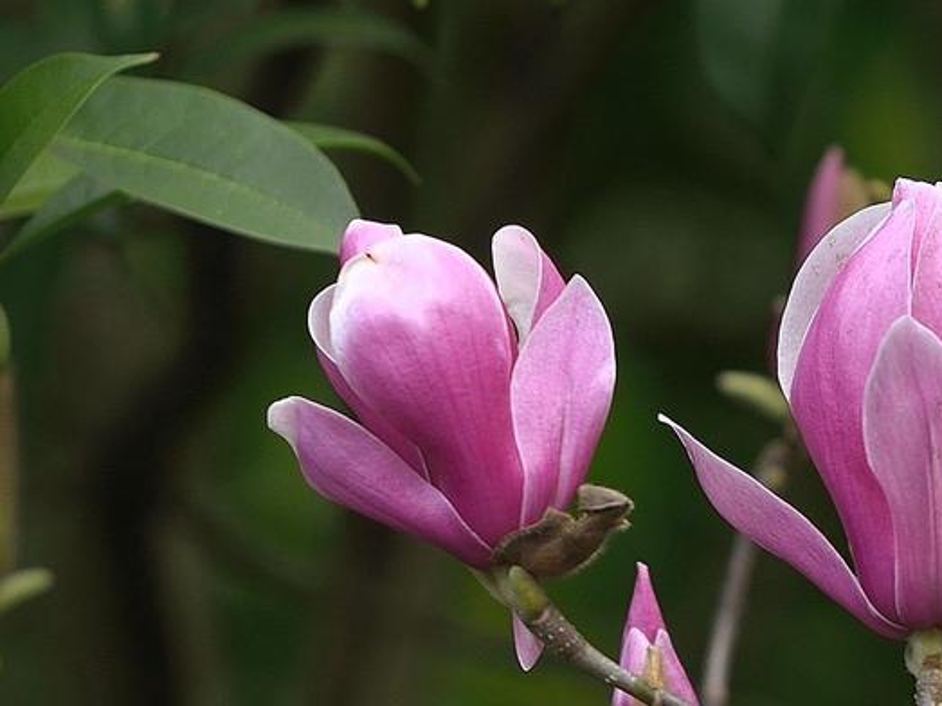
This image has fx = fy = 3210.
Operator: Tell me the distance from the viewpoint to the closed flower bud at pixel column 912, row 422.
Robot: Depth: 534 mm.
